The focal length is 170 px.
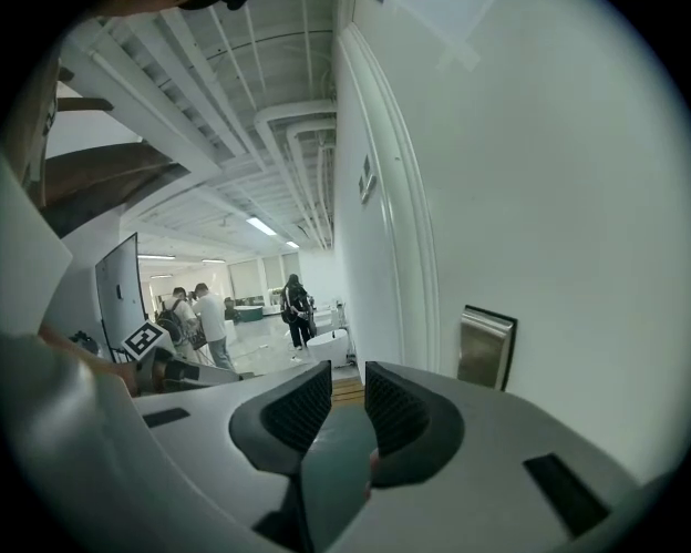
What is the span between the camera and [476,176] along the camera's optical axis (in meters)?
0.13

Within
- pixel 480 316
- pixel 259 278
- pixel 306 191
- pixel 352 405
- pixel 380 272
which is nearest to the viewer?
pixel 480 316

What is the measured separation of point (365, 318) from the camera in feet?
3.18

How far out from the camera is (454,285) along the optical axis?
0.19 m

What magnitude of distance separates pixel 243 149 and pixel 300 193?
96.6cm

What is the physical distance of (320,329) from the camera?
335.5cm

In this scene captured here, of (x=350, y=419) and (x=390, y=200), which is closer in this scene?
(x=390, y=200)

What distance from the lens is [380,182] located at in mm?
311

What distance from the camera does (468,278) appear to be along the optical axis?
165 mm

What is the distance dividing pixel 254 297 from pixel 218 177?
11.886 ft

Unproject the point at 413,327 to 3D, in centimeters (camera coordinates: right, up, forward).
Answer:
(12.7, -9.4, 29.1)

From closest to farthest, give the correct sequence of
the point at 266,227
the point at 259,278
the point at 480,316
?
the point at 480,316
the point at 266,227
the point at 259,278

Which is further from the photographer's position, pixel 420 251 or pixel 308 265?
pixel 308 265

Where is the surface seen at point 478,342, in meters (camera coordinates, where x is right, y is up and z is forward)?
(0.140, -0.069, 0.141)

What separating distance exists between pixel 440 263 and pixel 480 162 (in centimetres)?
13.5

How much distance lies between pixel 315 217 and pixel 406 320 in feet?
9.36

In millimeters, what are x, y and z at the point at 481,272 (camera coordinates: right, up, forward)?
(140, 5, 146)

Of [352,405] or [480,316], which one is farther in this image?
[352,405]

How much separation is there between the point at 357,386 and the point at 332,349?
0.77 m

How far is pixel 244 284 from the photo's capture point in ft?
13.83

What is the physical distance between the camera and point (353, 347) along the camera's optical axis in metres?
2.59

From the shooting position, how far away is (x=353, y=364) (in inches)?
99.26

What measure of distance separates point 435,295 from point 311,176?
7.110 ft
